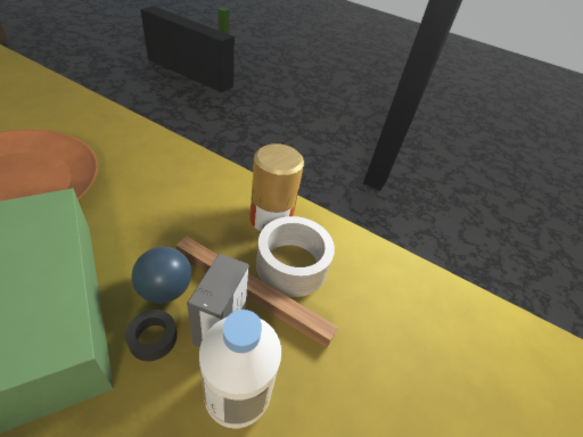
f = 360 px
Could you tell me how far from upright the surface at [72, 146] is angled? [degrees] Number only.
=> 65
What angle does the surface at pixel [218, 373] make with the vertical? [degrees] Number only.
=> 38
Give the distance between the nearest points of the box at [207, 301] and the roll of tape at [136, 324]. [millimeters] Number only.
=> 19
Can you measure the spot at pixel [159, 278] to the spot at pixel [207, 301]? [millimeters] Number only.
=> 81
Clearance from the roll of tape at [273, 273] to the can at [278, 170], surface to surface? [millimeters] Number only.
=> 8
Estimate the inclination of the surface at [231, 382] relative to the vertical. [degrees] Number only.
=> 38
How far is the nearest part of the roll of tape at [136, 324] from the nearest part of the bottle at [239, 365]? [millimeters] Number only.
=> 52
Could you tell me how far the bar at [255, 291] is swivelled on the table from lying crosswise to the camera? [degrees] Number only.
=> 31
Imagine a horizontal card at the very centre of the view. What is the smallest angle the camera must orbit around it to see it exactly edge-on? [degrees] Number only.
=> 45
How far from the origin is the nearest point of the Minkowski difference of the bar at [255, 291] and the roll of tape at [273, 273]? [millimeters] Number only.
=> 9
